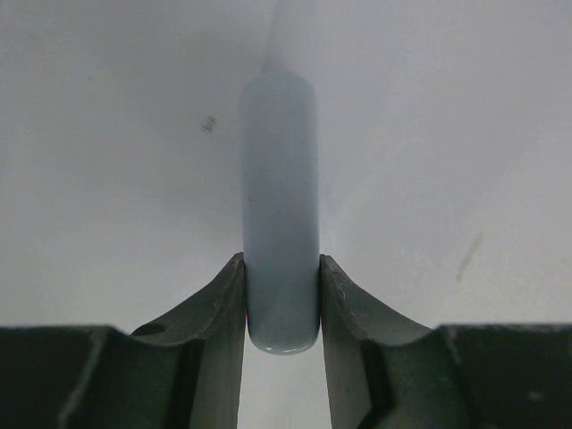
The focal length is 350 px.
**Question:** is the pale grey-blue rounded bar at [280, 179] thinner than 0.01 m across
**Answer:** No.

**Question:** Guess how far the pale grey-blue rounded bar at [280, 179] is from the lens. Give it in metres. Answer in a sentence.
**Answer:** From the viewpoint of this photo, the pale grey-blue rounded bar at [280, 179] is 0.129 m away.

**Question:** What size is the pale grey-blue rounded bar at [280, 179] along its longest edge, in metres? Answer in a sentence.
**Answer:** The length of the pale grey-blue rounded bar at [280, 179] is about 0.106 m.

